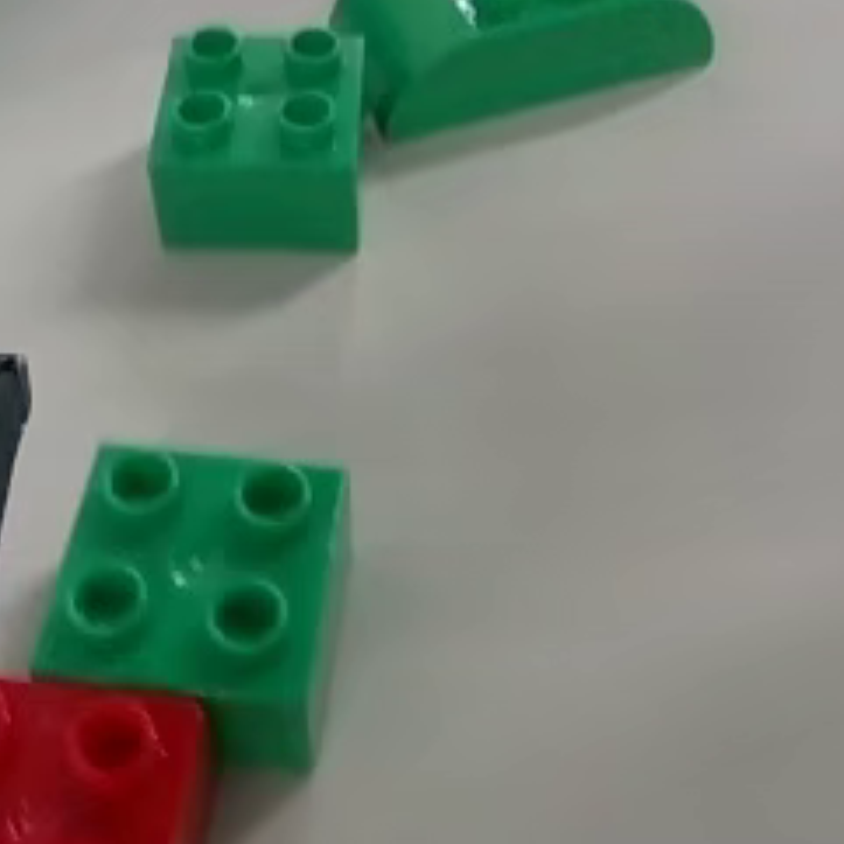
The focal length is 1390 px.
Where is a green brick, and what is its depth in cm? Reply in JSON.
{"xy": [201, 579], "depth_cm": 16.1}
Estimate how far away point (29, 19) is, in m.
0.267
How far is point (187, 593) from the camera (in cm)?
16.0
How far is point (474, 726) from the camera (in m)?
0.170
